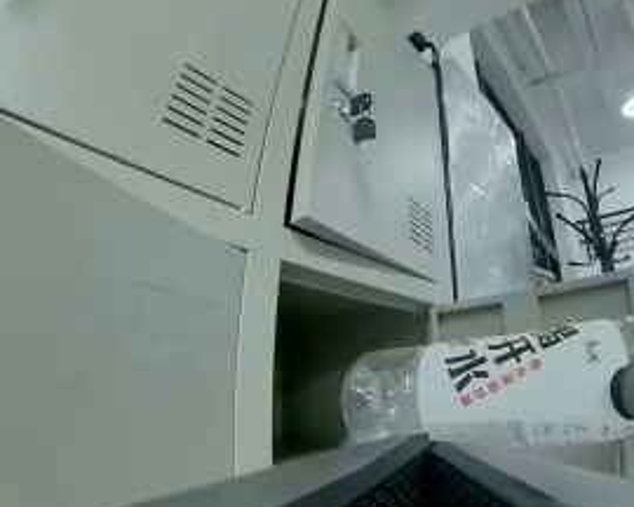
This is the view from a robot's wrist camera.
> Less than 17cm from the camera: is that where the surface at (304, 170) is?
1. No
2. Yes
1.
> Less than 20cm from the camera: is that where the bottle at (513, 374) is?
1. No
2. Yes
2.
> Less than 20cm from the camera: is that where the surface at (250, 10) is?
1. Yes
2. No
2.
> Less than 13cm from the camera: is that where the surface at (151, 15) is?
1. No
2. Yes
1.
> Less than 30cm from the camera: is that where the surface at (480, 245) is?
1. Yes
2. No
2.
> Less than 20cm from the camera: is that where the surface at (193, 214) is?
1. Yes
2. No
2.
